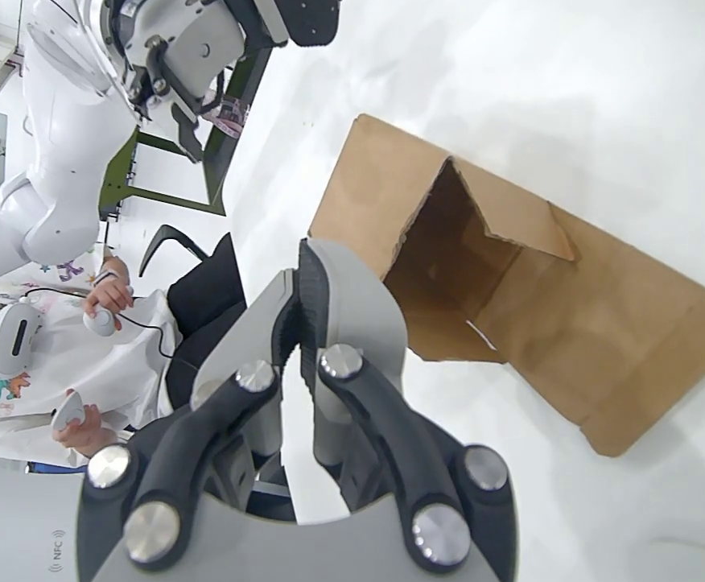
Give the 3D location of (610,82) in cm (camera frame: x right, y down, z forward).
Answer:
(12.6, -10.2, 18.3)

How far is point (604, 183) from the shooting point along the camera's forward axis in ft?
0.61

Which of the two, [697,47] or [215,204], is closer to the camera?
[697,47]

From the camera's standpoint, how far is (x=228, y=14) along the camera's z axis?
0.22 metres

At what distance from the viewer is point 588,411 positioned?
18.6 cm

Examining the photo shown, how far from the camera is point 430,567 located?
5.7 centimetres

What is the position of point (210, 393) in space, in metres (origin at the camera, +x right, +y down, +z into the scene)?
(-0.031, 0.022, 0.083)

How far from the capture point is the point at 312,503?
37.1 centimetres

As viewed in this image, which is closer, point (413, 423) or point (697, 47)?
point (413, 423)

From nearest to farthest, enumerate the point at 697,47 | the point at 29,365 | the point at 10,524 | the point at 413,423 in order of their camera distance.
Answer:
the point at 413,423 < the point at 697,47 < the point at 10,524 < the point at 29,365

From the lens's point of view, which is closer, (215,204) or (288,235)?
(288,235)

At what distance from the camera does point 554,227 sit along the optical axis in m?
0.20

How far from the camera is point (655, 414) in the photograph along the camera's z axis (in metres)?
0.16

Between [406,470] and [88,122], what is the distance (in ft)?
1.43

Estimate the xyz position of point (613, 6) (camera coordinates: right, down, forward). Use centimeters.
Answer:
(13.1, -14.1, 18.0)

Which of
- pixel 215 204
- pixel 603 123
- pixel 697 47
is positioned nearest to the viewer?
pixel 697 47

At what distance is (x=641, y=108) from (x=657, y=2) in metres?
0.05

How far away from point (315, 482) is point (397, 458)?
34.2 cm

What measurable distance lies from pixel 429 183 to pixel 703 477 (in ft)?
0.52

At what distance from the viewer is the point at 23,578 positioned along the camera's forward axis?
32.2 cm

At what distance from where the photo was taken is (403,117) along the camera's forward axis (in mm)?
302

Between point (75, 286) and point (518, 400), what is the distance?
93.8cm

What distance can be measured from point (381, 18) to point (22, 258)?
0.51 m
